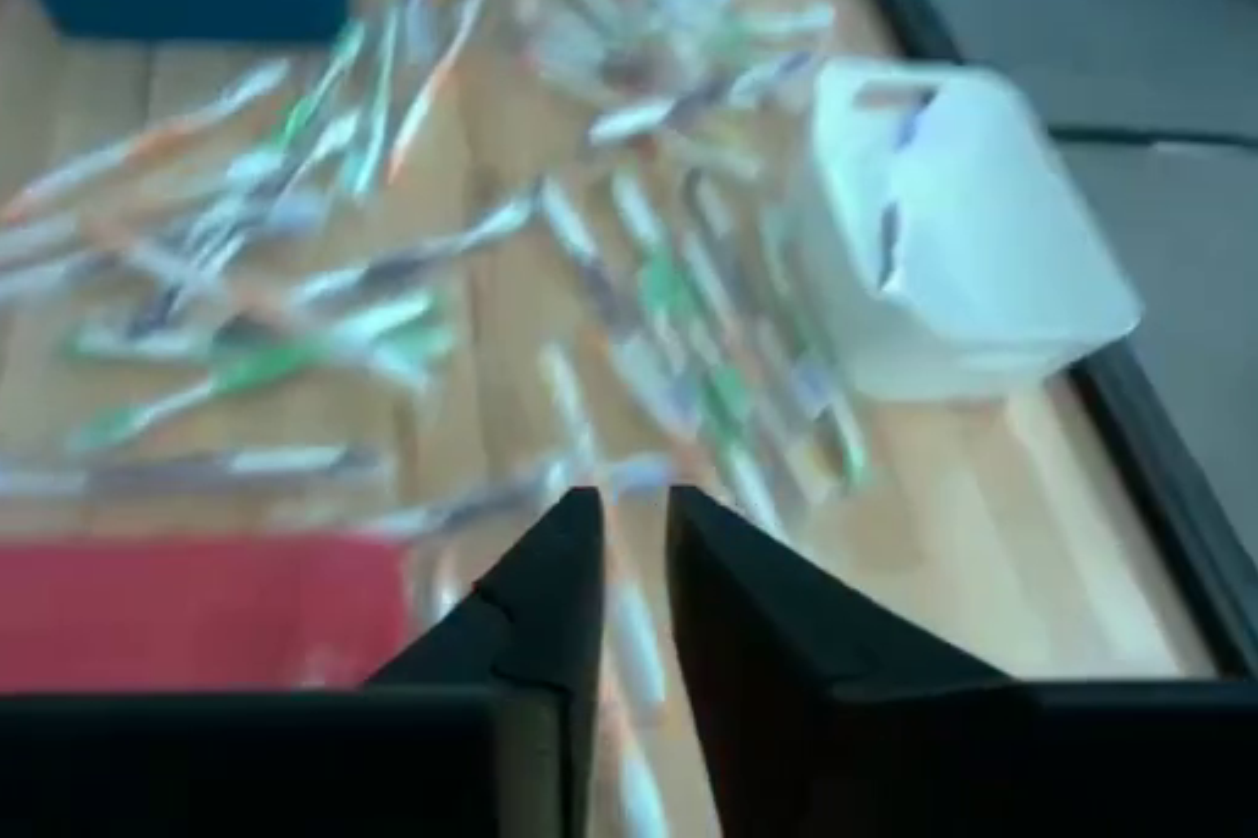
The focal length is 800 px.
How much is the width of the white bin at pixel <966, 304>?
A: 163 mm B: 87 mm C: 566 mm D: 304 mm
A

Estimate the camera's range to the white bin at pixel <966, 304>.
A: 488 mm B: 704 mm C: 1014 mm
A

